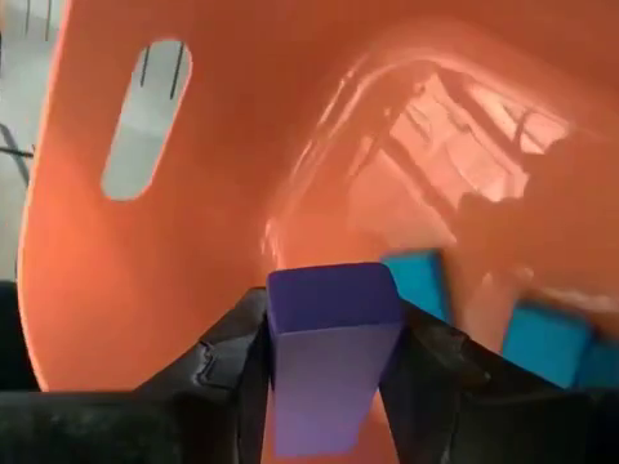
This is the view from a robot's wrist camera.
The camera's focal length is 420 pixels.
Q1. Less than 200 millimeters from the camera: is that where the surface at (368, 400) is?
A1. Yes.

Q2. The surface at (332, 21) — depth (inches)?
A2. 6.1 inches.

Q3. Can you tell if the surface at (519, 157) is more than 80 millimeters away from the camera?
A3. Yes.

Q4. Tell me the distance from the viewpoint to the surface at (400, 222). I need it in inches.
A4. 7.5 inches.

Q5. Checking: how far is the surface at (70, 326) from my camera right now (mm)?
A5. 147 millimeters.

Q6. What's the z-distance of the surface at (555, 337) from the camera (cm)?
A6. 15.0 centimeters.

